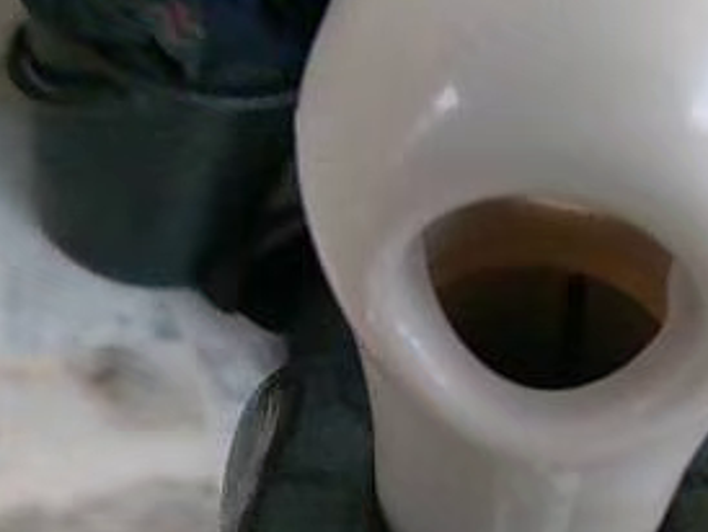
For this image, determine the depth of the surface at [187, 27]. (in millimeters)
887 millimeters

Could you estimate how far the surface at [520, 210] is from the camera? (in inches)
2.6 inches

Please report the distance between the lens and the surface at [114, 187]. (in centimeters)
93.5 centimeters

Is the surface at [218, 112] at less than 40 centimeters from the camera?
nope

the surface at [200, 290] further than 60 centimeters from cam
yep

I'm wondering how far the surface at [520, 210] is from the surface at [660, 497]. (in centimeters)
2.1 centimeters

